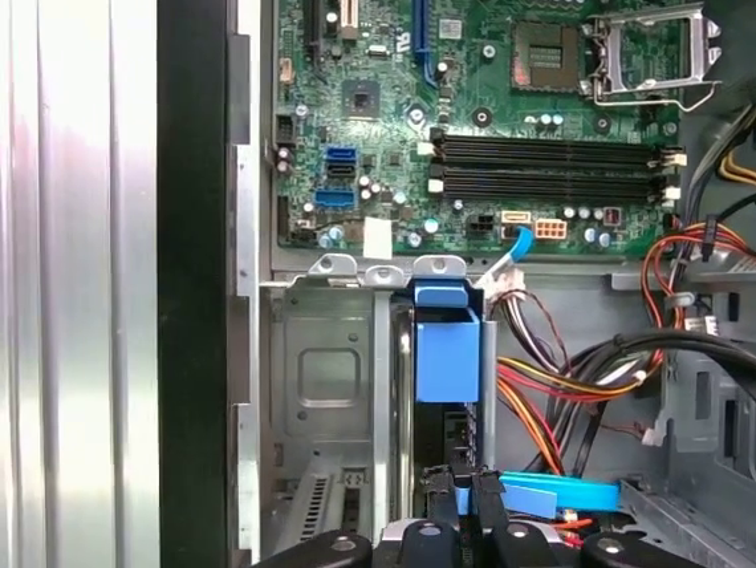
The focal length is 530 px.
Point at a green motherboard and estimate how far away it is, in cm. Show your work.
Position in the image: (431, 101)
Opposite edges: (276, 116), (677, 116)
Span in the image = 677 - 276 = 401 px
Actual span ~ 24.6 cm
Depth = focal length * actual span / span in the image = 530 * 24.6 / 401 = 32.5 cm
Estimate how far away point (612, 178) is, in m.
0.321
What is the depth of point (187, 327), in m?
0.150
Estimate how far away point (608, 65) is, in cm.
31.7
